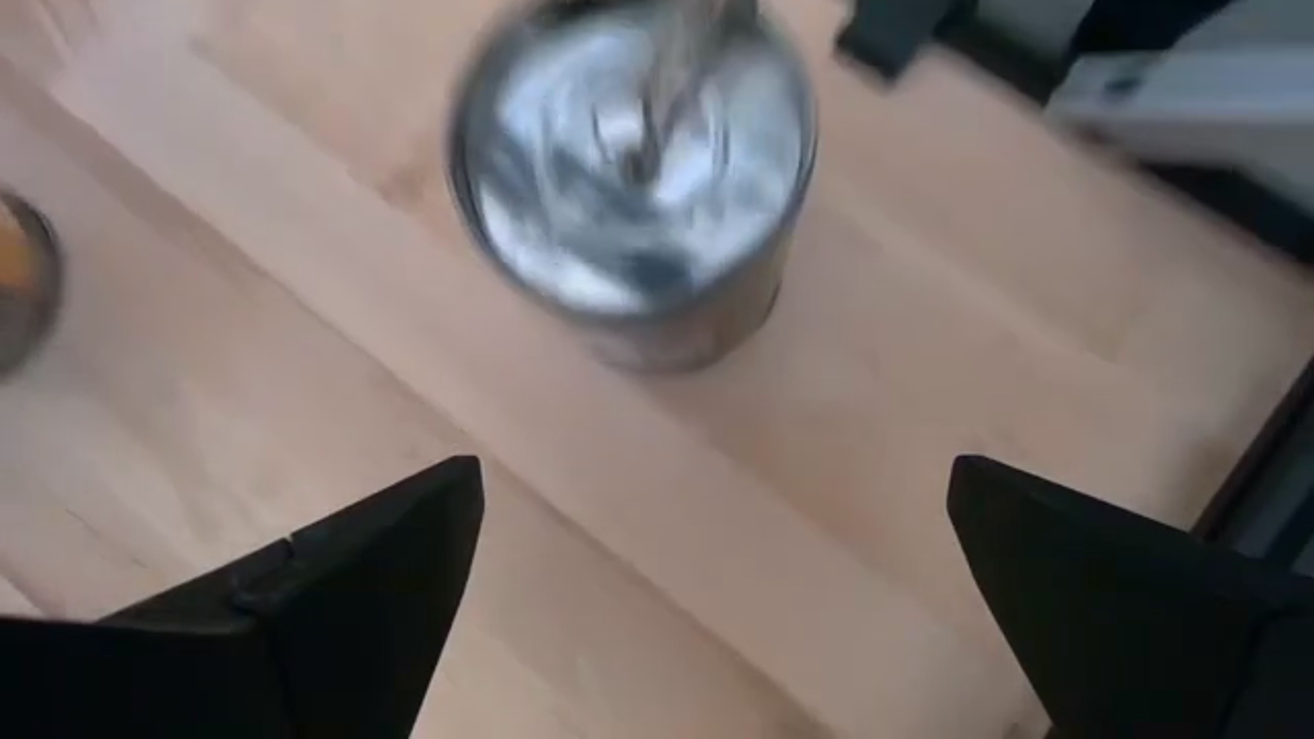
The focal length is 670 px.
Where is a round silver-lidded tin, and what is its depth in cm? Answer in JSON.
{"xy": [645, 255], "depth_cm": 13.6}
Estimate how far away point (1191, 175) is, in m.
0.209
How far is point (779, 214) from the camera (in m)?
0.137
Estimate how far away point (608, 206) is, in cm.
13.7
